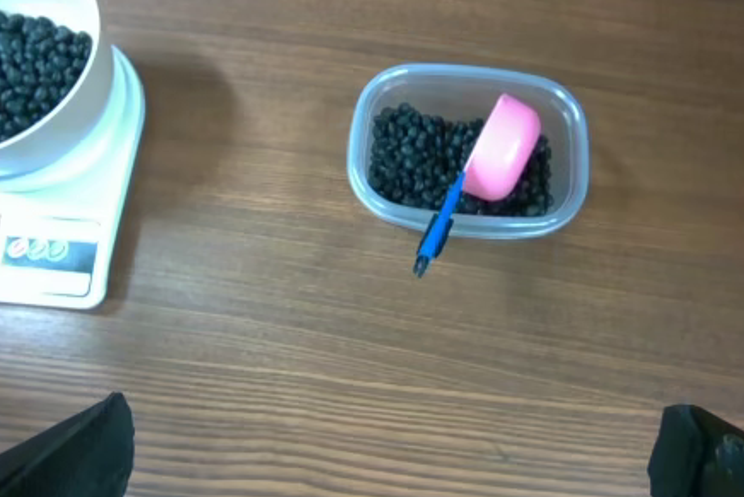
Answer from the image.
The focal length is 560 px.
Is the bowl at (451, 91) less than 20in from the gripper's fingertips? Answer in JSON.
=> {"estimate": true}
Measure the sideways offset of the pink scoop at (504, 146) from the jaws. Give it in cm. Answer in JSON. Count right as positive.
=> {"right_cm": 6.5}
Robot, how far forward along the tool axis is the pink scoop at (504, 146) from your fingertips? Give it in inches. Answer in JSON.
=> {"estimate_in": 11.1}
